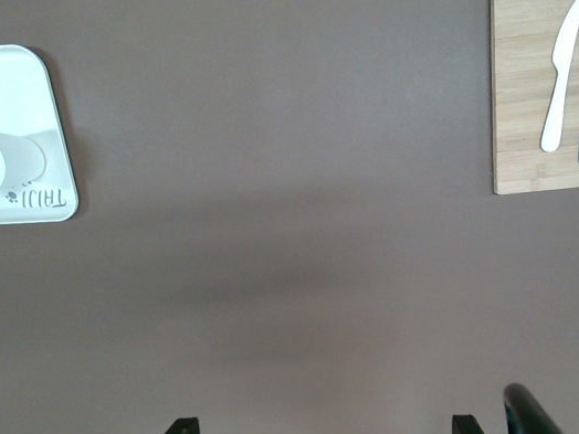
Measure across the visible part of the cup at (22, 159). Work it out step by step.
Actual span ≈ 5.9 cm
Edge pixels: (22, 137), (22, 182)
Span in the image = 182 - 137 = 45 px
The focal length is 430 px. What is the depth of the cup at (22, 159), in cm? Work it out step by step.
Distance = focal length × actual span / span in the image = 430 × 5.9 / 45 = 56.4 cm
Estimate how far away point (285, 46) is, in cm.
52.6
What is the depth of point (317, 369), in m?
0.654
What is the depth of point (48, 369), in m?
0.663
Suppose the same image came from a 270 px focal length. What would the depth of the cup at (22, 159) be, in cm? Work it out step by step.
Distance = focal length × actual span / span in the image = 270 × 5.9 / 45 = 35.4 cm
